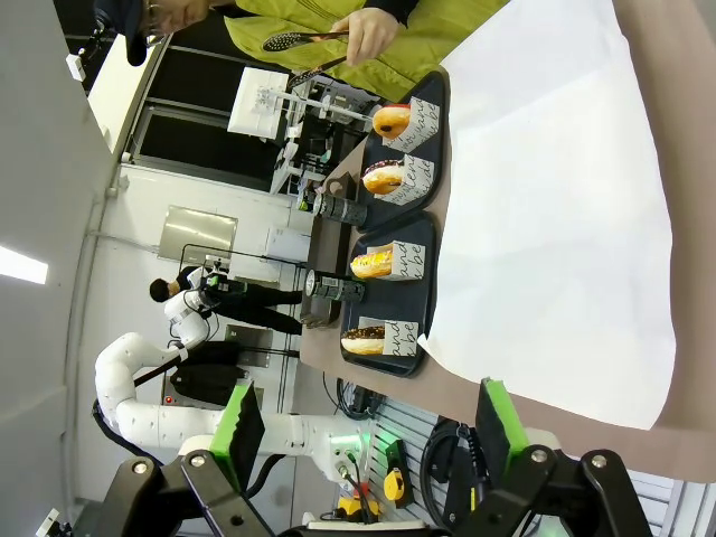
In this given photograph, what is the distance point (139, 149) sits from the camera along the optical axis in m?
3.76

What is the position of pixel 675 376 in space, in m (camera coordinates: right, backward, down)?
(0.222, -0.212, 0.065)

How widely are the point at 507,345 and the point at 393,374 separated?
0.794 feet

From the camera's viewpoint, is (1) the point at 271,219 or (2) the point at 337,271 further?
(1) the point at 271,219

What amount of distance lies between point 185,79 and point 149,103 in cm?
47.4

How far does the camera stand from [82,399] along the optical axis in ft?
10.95

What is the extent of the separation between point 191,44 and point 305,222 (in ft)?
8.12

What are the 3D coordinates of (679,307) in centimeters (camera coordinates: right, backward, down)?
(22.7, -21.8, 1.8)

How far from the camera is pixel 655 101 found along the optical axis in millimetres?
241

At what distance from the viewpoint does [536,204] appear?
0.36 metres

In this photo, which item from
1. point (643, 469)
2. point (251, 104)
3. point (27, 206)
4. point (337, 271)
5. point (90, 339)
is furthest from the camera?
point (90, 339)

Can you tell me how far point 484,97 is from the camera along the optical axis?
0.44 m

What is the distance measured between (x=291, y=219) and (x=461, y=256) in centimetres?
383.0

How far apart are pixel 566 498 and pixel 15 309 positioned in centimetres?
289.4

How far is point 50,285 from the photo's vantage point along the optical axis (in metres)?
2.50

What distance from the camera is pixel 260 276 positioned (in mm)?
4096

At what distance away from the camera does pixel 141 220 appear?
3698 millimetres

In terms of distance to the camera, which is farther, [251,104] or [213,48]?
[213,48]

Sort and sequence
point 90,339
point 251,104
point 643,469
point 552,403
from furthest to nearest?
point 90,339
point 251,104
point 552,403
point 643,469

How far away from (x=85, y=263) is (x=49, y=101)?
1.87 metres

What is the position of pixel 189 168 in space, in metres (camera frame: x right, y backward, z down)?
(-1.698, -3.936, -1.180)

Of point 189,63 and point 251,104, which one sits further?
point 189,63

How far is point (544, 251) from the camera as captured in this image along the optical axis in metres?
0.35
